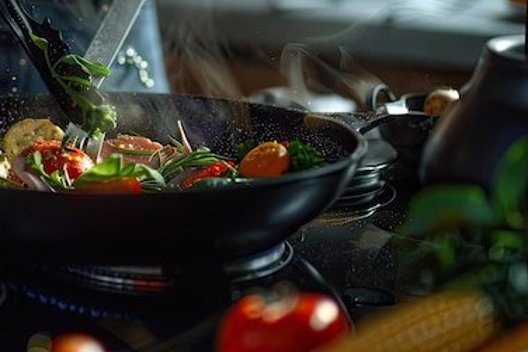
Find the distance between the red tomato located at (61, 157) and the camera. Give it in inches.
45 in
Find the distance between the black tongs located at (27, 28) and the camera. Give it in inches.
47 in
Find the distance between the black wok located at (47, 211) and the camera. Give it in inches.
39 in
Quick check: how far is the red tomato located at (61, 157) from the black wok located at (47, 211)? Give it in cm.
15 cm
